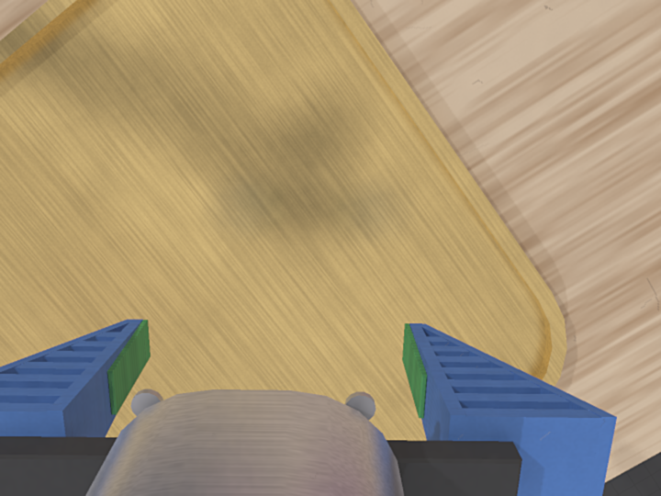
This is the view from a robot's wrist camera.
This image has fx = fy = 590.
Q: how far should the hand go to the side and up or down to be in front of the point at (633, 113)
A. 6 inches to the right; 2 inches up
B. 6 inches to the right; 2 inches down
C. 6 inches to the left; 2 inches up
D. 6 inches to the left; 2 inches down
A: A. 6 inches to the right; 2 inches up
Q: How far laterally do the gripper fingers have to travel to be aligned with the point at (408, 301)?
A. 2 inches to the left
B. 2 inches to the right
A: B. 2 inches to the right
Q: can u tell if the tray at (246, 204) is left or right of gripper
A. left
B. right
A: A. left
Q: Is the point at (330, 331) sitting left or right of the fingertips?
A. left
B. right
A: B. right
